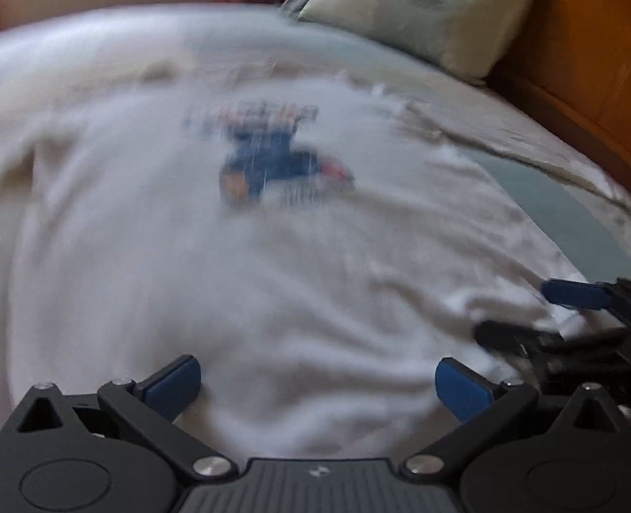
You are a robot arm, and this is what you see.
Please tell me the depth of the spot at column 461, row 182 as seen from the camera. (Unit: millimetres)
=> 341 mm.
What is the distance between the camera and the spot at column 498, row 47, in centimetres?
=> 69.1 cm.
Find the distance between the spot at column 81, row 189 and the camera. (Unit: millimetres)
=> 230 mm.
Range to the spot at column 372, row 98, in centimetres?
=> 47.6 cm.
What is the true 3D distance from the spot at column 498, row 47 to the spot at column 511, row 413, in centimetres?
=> 91.8 cm.
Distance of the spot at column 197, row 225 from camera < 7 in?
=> No.
